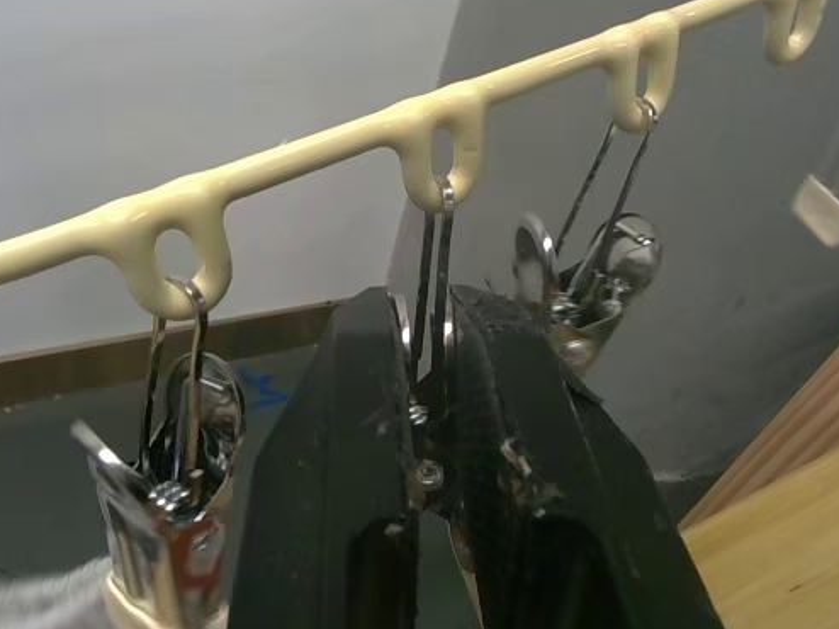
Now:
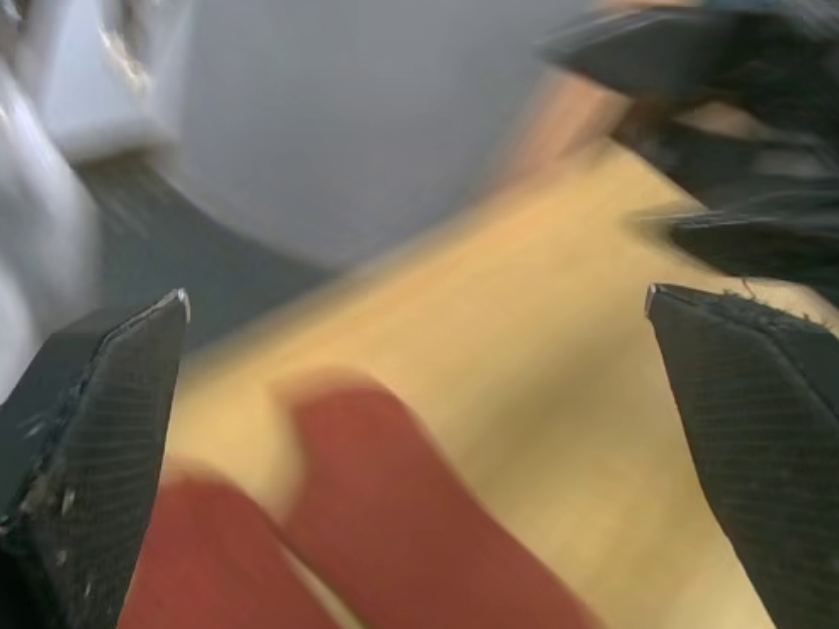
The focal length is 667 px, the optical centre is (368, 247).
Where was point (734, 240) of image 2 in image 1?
moved
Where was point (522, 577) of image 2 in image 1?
out of view
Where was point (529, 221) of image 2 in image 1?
[826, 478]
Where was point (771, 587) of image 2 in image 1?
on the gripper
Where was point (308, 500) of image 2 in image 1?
out of view
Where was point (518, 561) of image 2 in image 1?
out of view
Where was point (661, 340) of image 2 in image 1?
on the gripper
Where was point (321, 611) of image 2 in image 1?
out of view
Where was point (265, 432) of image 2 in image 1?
out of view
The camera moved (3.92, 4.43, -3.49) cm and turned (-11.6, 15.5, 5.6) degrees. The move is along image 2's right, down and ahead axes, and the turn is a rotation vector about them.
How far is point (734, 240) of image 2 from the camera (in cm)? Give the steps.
In image 1: it moved, so can't triangulate
Depth by eye ≈ 12.9 cm
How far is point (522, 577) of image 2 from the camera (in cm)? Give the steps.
In image 1: out of view, so can't triangulate
Depth by eye ≈ 28.5 cm
